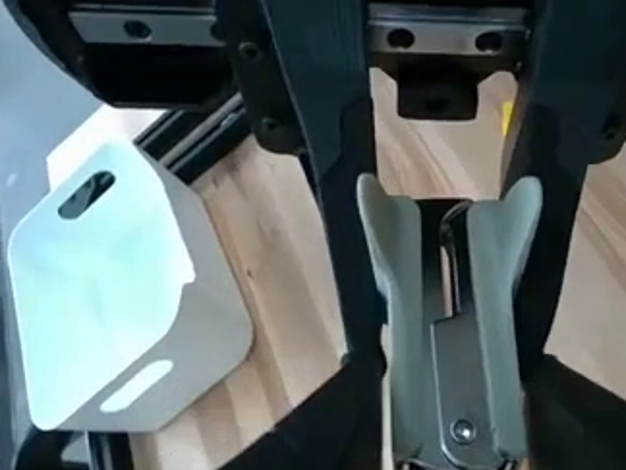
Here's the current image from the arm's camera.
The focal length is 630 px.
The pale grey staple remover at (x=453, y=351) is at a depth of 99 millimeters.
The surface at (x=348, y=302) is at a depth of 111 millimeters.
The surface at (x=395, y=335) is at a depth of 99 millimeters.
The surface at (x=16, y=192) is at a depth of 2594 millimeters.
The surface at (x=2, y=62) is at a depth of 3138 millimeters.
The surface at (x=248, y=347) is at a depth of 443 millimeters.
